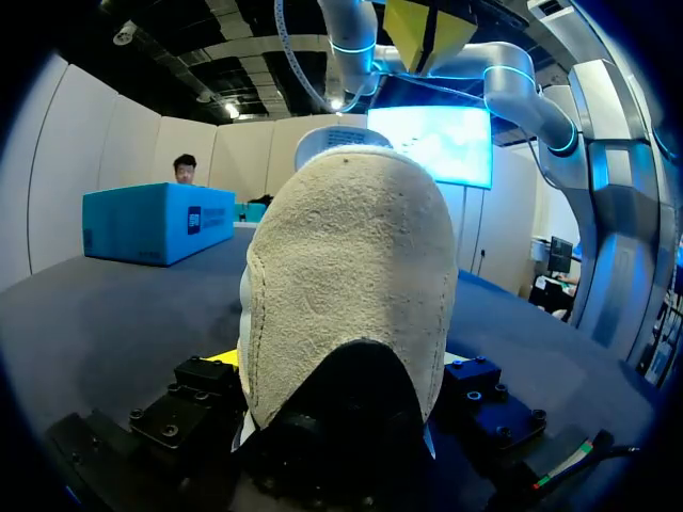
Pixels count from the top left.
> Depth-wise, the spot at x=510, y=239 or the spot at x=342, y=329: which comes first?
the spot at x=342, y=329
> The spot at x=329, y=84 to the spot at x=191, y=246, how far? (in cm)
~420.6 cm
> Which one is closer up, the spot at x=228, y=385 or the spot at x=191, y=246?
the spot at x=228, y=385
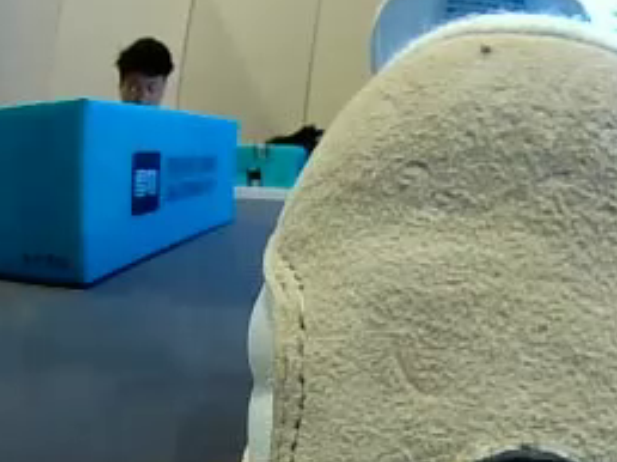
> Depth-wise, the spot at x=68, y=319 or the spot at x=304, y=3: which comes first?
the spot at x=68, y=319
> The spot at x=68, y=319 to the spot at x=529, y=173, how far? (in cm)
~31.8 cm
> Which one is closer up, the spot at x=223, y=377 or the spot at x=529, y=173?
the spot at x=529, y=173
